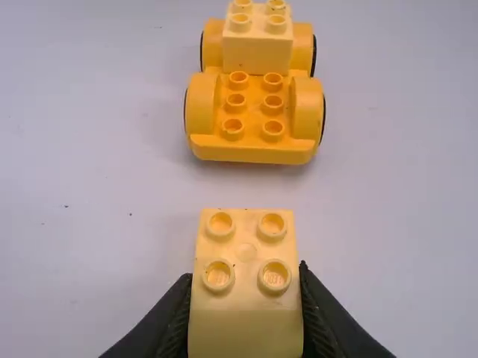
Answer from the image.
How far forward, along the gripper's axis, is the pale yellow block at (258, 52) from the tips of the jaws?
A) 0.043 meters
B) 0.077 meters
B
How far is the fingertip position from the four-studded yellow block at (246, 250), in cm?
1.3 centimeters.
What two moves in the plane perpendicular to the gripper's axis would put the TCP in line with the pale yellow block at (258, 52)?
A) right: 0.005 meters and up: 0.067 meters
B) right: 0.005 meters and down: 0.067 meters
A
